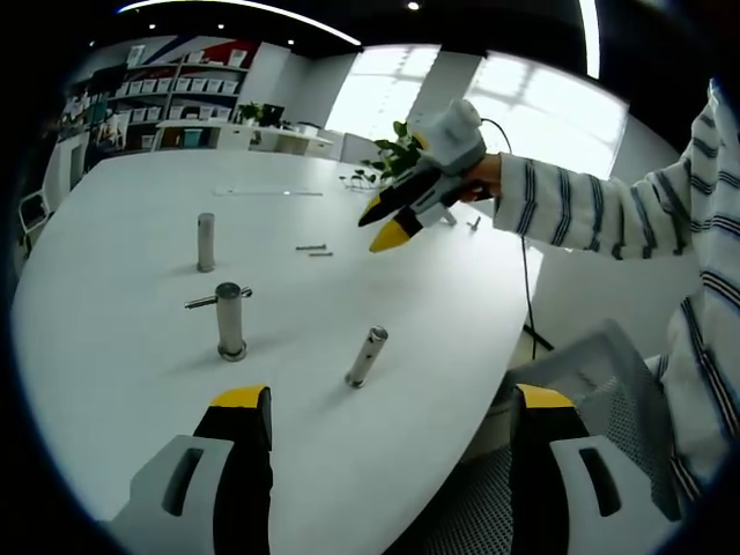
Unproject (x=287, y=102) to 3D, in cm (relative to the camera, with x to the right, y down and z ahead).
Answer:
(-222.7, -402.1, 403.0)

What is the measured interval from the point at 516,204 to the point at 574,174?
9.6 cm

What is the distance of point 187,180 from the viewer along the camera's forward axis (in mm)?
387

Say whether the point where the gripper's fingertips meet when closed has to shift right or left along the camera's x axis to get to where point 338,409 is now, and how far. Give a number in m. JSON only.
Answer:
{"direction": "left", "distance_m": 0.041}

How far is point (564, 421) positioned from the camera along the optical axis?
0.212ft

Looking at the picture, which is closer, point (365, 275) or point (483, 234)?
point (365, 275)

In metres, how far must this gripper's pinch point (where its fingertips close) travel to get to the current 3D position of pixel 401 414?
0.090

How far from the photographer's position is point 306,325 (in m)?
0.231

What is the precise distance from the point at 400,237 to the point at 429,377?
0.161 metres

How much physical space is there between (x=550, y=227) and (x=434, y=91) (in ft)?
10.018

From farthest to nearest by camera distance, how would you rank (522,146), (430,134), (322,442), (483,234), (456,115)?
(522,146) > (483,234) > (430,134) > (456,115) > (322,442)

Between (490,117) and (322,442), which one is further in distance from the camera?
(490,117)

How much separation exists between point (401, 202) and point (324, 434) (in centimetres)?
26.8

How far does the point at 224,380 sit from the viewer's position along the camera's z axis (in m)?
0.145

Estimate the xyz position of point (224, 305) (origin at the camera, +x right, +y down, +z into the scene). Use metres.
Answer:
(-0.106, 0.016, 0.135)

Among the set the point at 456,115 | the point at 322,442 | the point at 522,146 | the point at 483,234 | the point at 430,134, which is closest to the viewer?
the point at 322,442

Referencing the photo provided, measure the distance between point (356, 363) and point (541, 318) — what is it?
2.456 metres

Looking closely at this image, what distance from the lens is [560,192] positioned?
22.2cm

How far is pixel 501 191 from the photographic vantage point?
0.820 feet

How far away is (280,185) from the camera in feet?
1.808

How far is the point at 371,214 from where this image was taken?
0.305m

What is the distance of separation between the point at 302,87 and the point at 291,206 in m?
5.659

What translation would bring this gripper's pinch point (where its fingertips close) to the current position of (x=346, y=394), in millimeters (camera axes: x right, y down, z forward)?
(-37, 34, 69)

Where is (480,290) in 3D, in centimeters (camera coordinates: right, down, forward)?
(19.1, 1.8, 47.4)

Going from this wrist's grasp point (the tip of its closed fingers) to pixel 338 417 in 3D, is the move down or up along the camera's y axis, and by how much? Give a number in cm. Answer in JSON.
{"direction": "down", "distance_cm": 4.5}

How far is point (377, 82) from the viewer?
9.345 ft

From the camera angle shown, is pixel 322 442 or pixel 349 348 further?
pixel 349 348
